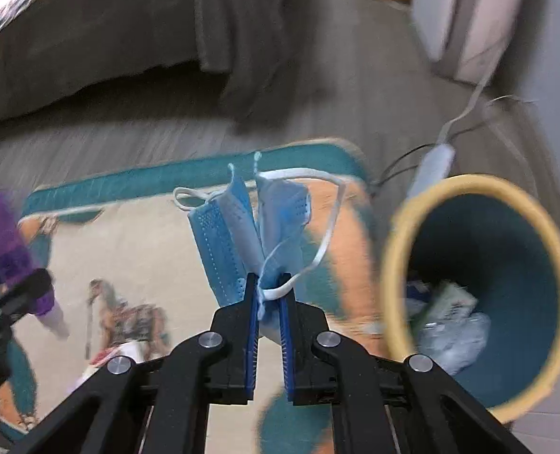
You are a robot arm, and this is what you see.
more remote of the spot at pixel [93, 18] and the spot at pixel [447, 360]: spot at pixel [93, 18]
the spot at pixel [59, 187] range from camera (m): 0.355
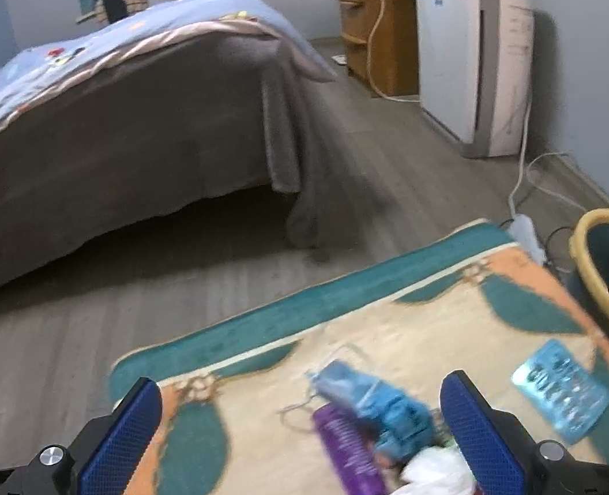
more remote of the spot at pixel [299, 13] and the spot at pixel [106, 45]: spot at pixel [299, 13]
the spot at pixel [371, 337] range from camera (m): 0.340
